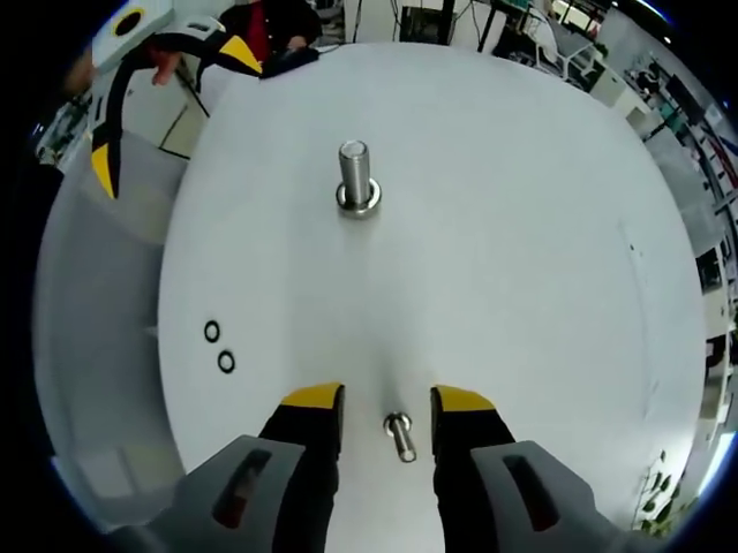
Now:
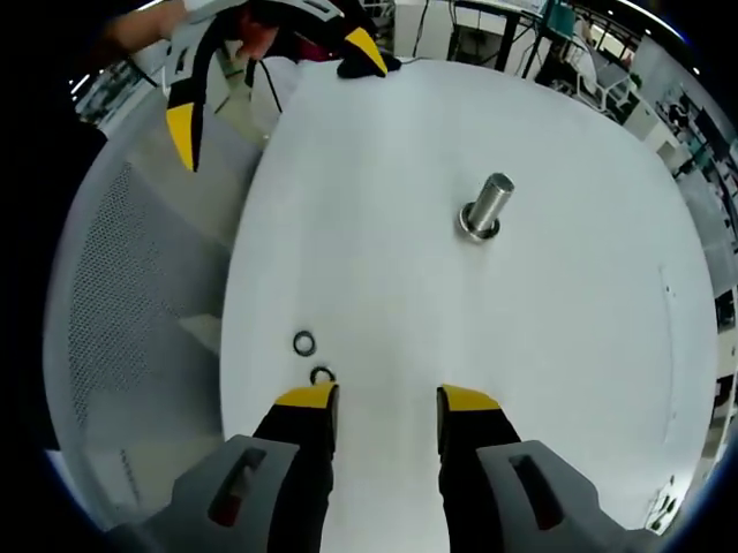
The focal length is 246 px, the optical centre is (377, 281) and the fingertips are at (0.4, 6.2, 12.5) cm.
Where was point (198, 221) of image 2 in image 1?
[142, 231]
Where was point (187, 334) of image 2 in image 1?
[138, 335]
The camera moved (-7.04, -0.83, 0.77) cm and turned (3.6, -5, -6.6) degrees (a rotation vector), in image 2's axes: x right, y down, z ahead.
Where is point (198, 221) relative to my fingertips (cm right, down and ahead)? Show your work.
In image 1: (142, 231)
Lens distortion: too large to triangulate
Depth by eye ≈ 17.7 cm
Right of the camera ≈ -16.4 cm
Down from the camera ≈ -5.5 cm
From the fingertips = (right, down, depth) - fingertips = (-16.4, -5.5, 17.7) - (0.4, 6.2, 12.5) = (-16.8, -11.7, 5.2) cm
Between the fingers? no
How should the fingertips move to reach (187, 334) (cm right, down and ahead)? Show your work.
In image 1: (138, 335)
Lens distortion: too large to triangulate
Depth by eye ≈ 15.9 cm
Right of the camera ≈ -16.1 cm
Down from the camera ≈ 4.5 cm
From the fingertips = (right, down, depth) - fingertips = (-16.1, 4.5, 15.9) - (0.4, 6.2, 12.5) = (-16.5, -1.7, 3.4) cm
Between the fingers? no
